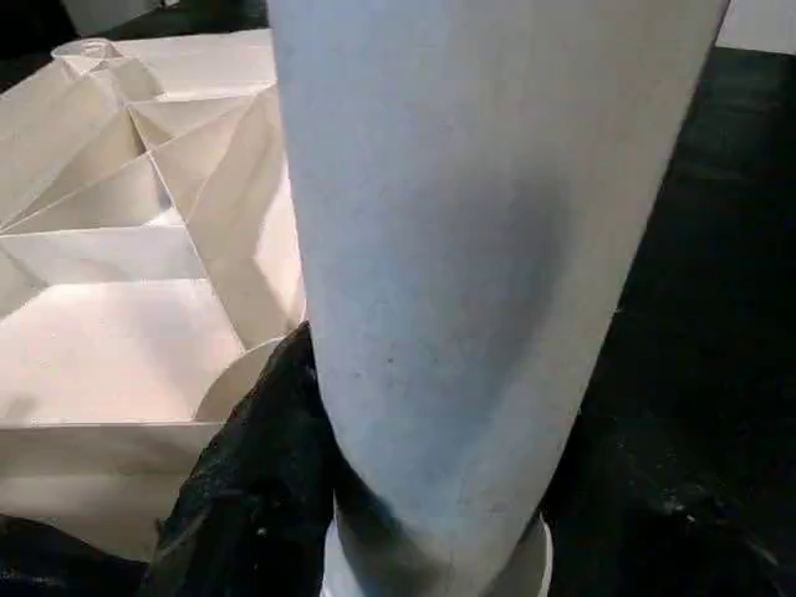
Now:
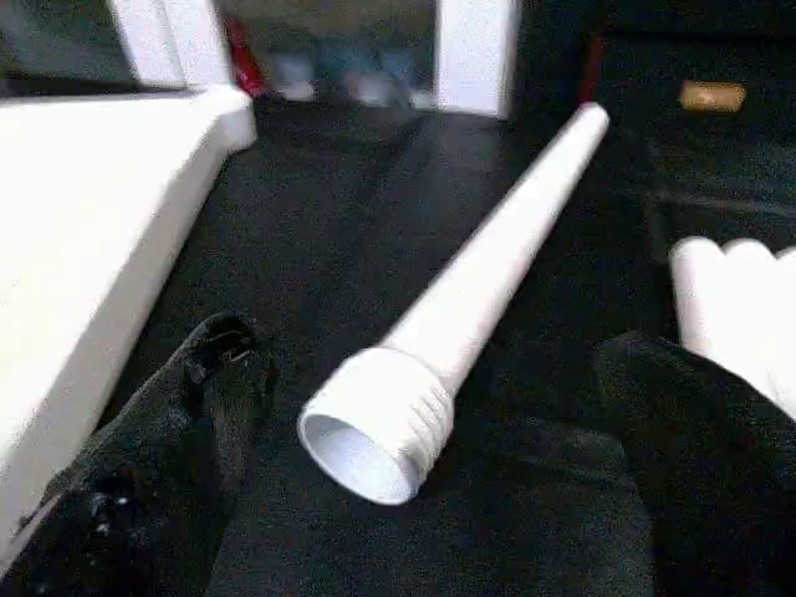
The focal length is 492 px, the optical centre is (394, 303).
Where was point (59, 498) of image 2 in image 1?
on the gripper
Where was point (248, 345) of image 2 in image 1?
on the gripper
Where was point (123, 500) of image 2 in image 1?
on the gripper
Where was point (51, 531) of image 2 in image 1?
on the gripper
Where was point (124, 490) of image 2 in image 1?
on the gripper
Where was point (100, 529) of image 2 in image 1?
on the gripper
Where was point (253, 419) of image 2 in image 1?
on the gripper
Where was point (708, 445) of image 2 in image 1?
on the gripper
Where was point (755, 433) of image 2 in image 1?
on the gripper
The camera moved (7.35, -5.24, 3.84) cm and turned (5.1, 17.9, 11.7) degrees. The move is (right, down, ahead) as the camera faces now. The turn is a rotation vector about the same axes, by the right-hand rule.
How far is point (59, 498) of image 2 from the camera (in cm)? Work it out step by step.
In image 1: it moves with the camera, so can't triangulate
Depth ≈ 5.3 cm
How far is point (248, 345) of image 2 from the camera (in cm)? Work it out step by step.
In image 1: it moves with the camera, so can't triangulate
Depth ≈ 8.5 cm
